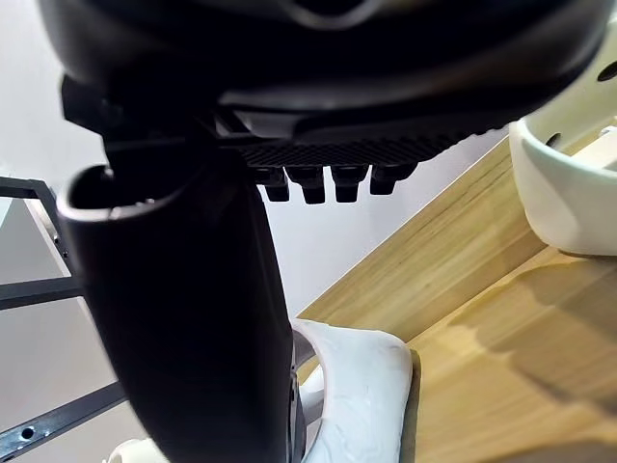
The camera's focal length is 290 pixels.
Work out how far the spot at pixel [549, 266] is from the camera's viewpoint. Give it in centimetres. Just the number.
13.2
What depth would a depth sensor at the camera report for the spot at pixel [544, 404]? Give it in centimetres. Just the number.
8.9
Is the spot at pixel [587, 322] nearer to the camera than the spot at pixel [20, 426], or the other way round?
spot at pixel [587, 322]
